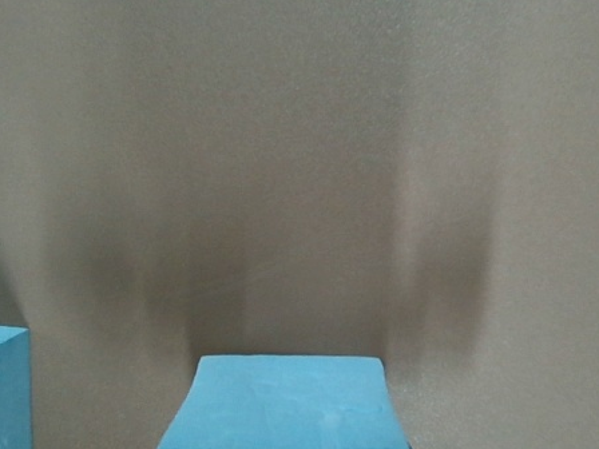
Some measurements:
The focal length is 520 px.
The distance from the camera to the spot at x=405, y=429 is 17.0cm.
Along the camera's viewing axis, the spot at x=310, y=364 is 16.3cm out.
The spot at x=530, y=440 has a depth from the camera of 16.7cm.
Seen from the camera, the spot at x=399, y=19 lies at a depth of 15.9cm.
From the lens, the spot at x=526, y=266 is about 16.2cm away.
A straight line from the spot at x=353, y=126 to the spot at x=310, y=364 would be 7.6cm long.
The vector from the spot at x=526, y=266 to the spot at x=530, y=440 has a length of 6.0cm.
The distance between the lens and the spot at x=353, y=126 is 16.3cm.
